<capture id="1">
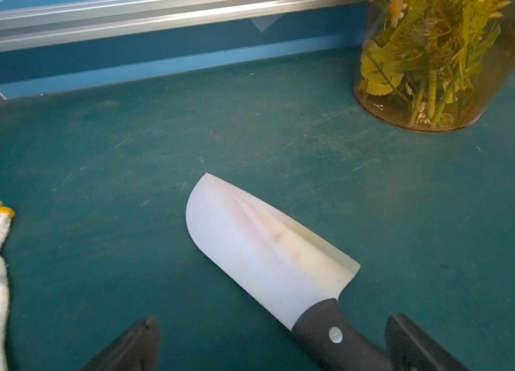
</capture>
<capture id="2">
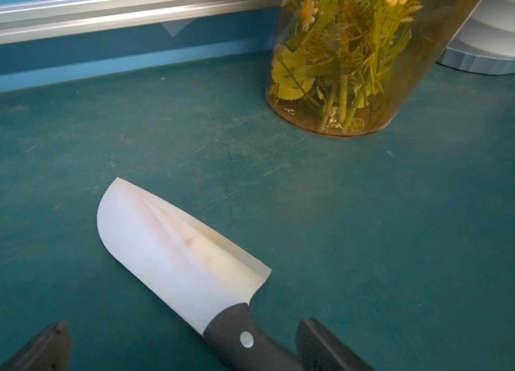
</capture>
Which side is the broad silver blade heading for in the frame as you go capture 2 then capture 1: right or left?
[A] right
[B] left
[A]
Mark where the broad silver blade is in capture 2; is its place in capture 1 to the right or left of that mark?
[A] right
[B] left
[A]
